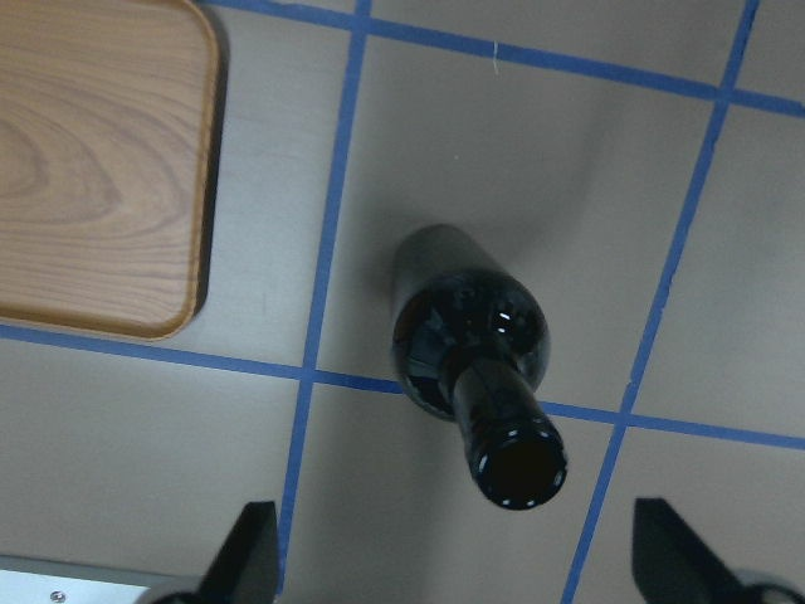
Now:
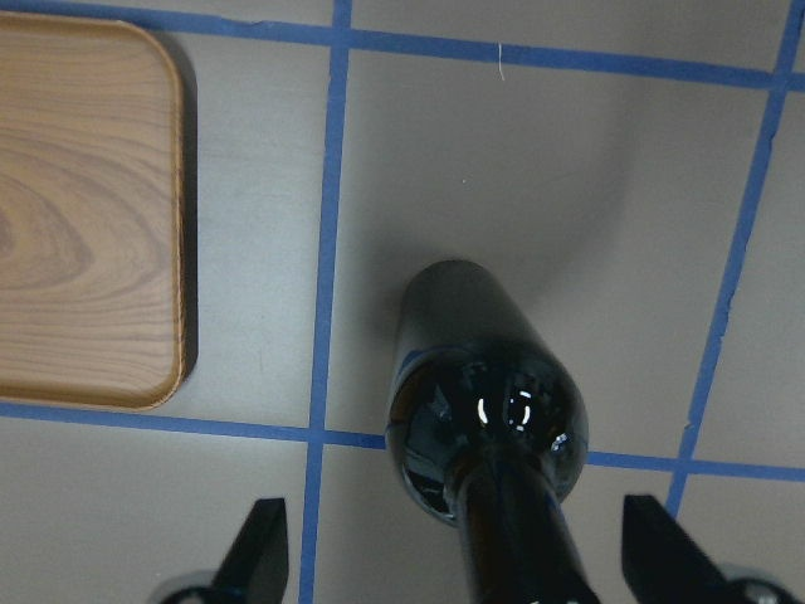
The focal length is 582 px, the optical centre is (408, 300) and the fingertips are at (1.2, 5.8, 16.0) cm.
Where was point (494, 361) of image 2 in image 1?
[481, 288]
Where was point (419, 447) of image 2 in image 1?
[418, 354]
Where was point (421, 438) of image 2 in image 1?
[421, 347]
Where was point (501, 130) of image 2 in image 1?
[491, 116]
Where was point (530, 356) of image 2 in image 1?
[510, 286]
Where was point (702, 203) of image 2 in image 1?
[654, 193]
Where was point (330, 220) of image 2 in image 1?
[337, 183]
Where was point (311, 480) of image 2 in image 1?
[300, 414]
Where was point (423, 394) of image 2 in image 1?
[421, 315]
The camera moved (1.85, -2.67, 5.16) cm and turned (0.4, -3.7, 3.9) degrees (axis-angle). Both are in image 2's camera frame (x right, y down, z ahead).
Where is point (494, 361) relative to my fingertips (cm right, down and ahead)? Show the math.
Match in image 1: (481, 288)
Lens distortion: small
With the camera's turn undone = (481, 288) rotated by (-0.4, 3.7, -3.9) degrees = (519, 286)
Shift in y = 286 - 361 = -75 px
Pixels from centre = 286 - 300 = -14 px
Depth = (focal length · move down - pixels from centre · move ahead) / shift = (582 · (-2.67) - (-14) · 5.16) / (-75) = (-1553.94 - (-72.24)) / (-75) = -1481.7 / (-75) = 19.8 cm
Right of the camera = (x - centre x) · depth / focal length = (494 - 408) · 19.8 / 582 = 2.9 cm
Down from the camera = (y - centre y) · depth / focal length = (361 - 300) · 19.8 / 582 = 2.1 cm
From the fingertips = (right, down, depth) - fingertips = (2.9, 2.1, 19.8) - (1.2, 5.8, 16.0) = (1.7, -3.7, 3.8) cm
Between the fingers? no
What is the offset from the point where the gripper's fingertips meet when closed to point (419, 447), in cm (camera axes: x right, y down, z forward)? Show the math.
Match in image 1: (418, 354)
Lens distortion: small
With the camera's turn undone = (418, 354) rotated by (-0.4, 3.7, -3.9) degrees = (459, 356)
Shift in y = 356 - 447 = -91 px
Pixels from centre = 356 - 300 = 56 px
Depth = (focal length · move down - pixels from centre · move ahead) / shift = (582 · (-2.67) - 56 · 5.16) / (-91) = (-1553.94 - 288.96) / (-91) = -1842.9 / (-91) = 20.3 cm
Right of the camera = (x - centre x) · depth / focal length = (419 - 408) · 20.3 / 582 = 0.4 cm
Down from the camera = (y - centre y) · depth / focal length = (447 - 300) · 20.3 / 582 = 5.1 cm
From the fingertips = (right, down, depth) - fingertips = (0.4, 5.1, 20.3) - (1.2, 5.8, 16.0) = (-0.8, -0.7, 4.3) cm
Between the fingers? no
